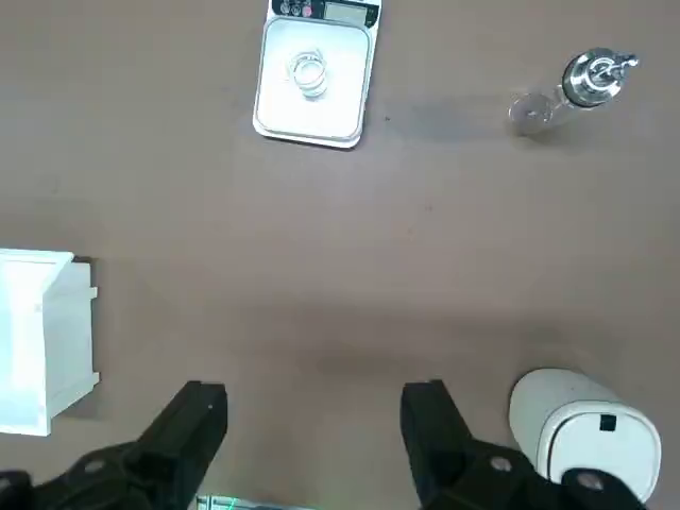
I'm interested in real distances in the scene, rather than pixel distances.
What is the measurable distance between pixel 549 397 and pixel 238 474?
0.474 metres

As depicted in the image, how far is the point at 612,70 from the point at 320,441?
592mm

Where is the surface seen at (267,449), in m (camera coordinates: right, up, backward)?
(-0.118, -0.297, -0.636)

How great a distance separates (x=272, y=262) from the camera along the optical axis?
59.9 cm

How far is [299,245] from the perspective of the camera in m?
0.594

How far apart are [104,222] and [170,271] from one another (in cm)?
12.2

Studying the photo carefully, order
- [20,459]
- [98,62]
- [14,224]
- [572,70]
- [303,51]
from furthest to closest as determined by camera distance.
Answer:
1. [20,459]
2. [14,224]
3. [98,62]
4. [303,51]
5. [572,70]

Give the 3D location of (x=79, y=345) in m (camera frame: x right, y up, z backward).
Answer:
(-0.390, -0.128, -0.601)

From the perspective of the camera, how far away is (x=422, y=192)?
0.574 meters

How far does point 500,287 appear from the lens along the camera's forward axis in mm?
584

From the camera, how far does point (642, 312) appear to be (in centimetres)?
57.6

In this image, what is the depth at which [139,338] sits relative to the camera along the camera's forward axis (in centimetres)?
62.6

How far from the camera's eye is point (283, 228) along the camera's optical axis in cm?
59.2

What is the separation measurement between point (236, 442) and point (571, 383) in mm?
490

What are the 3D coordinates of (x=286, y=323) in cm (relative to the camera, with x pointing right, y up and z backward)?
(-8.4, -9.5, -60.9)

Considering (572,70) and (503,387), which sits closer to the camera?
(572,70)

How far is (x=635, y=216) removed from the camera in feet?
1.839

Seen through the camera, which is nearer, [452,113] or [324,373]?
[452,113]

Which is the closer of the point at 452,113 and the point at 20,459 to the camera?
the point at 452,113

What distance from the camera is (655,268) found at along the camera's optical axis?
0.567 meters

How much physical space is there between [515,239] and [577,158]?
0.444ft

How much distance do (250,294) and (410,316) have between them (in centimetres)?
23.7

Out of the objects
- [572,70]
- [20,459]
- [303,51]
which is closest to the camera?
[572,70]
